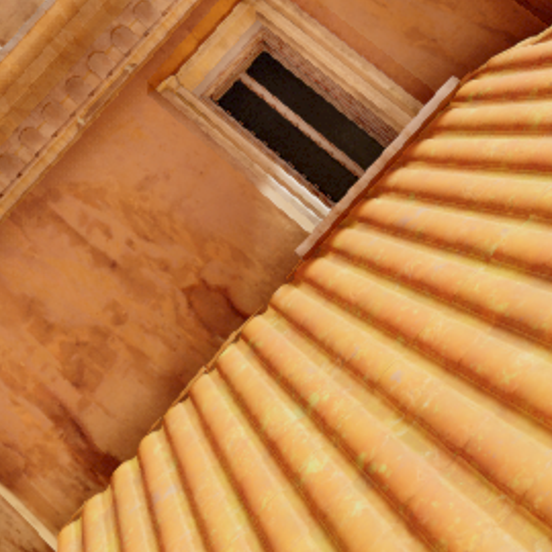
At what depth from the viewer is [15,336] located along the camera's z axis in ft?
14.6

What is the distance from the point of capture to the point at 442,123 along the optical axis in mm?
4447

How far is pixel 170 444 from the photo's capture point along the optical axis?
4132 mm

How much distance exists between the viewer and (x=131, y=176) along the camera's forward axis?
4531 mm

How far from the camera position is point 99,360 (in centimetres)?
445

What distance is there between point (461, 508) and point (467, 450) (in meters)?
0.22

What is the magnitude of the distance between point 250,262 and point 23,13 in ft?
8.06

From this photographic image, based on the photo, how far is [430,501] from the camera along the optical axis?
2435 millimetres

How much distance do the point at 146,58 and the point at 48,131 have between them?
0.88 metres

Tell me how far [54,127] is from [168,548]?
2.82 metres

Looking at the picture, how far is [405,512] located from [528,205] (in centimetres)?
154

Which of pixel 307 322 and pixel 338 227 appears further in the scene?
pixel 338 227

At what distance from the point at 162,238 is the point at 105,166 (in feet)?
2.19

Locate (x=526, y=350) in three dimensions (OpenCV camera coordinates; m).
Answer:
(0.91, 0.27, 2.65)

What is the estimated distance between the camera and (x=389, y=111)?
4.78 m

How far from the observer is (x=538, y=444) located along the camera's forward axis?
2320 millimetres

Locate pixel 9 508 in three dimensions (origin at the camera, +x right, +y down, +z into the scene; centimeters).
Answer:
(-179, 155, 423)

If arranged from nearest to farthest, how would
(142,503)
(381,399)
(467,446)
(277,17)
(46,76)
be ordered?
(467,446) → (381,399) → (142,503) → (46,76) → (277,17)

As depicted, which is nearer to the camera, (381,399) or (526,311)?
(526,311)

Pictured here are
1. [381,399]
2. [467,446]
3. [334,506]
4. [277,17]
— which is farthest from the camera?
[277,17]

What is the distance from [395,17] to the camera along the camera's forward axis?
4.66 metres

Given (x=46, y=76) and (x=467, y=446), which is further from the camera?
(x=46, y=76)

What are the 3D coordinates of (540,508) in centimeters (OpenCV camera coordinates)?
(77, 69, 216)
